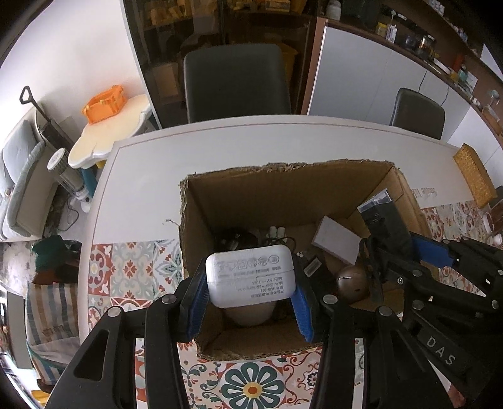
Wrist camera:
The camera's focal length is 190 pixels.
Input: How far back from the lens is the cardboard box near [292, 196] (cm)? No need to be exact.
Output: 21
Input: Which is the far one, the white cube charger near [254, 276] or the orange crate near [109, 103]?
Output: orange crate
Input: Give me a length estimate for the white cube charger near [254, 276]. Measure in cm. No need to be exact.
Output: 4
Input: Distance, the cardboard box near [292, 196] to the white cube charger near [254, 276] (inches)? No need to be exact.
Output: 6
